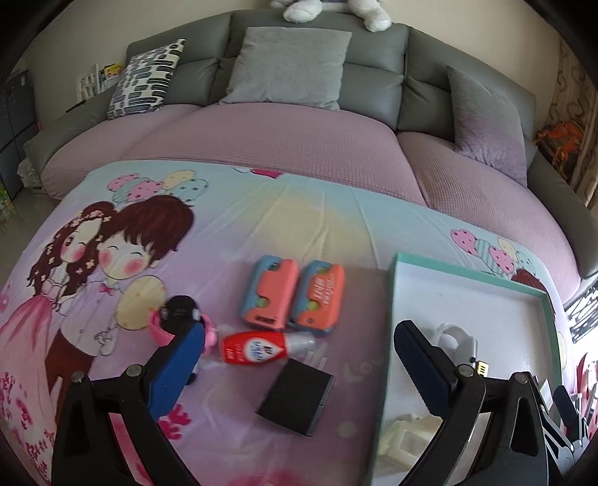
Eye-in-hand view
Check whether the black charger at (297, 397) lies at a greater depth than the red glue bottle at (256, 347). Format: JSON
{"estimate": false}
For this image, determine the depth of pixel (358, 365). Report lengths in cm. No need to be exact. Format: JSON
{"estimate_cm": 18}
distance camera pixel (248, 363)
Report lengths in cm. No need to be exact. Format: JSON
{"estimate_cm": 17}
